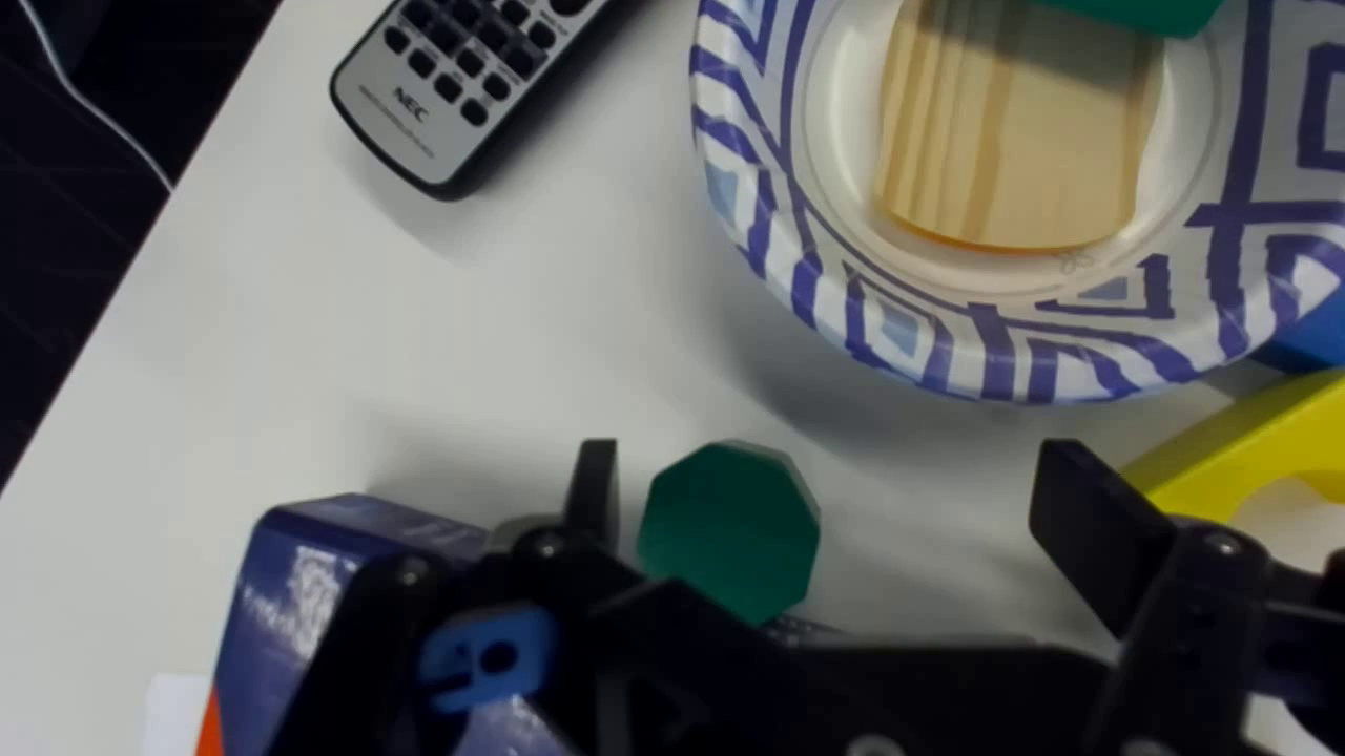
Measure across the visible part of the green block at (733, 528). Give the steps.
Physical size ≈ 3.9 cm
Edges: (645, 505), (817, 551)
Apparent size = √((817 - 645)² + (551 - 505)²) = 178 px
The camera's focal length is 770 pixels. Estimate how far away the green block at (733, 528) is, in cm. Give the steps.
Distance from the camera = focal length · physical size / apparent size = 770 · 3.9 / 178 = 16.9 cm
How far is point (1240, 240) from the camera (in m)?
0.17
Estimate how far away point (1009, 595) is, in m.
0.19
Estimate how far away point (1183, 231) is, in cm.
18.4
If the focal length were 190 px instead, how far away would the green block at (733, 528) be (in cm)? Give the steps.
Distance from the camera = focal length · physical size / apparent size = 190 · 3.9 / 178 = 4.2 cm
